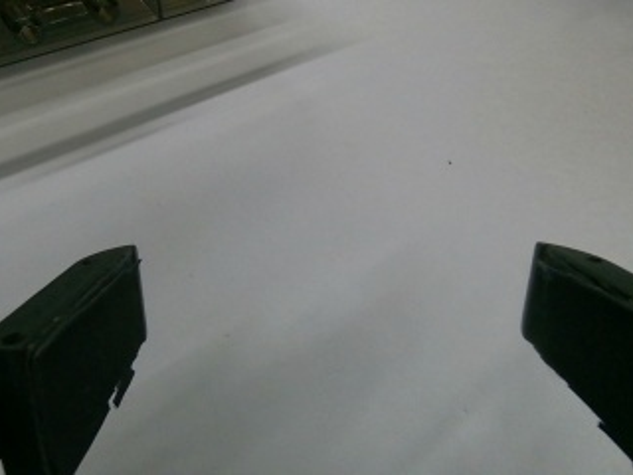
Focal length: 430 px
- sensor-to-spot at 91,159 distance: 168 mm
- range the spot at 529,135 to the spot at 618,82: 80 mm
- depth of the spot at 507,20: 266 mm
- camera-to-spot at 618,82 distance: 239 mm
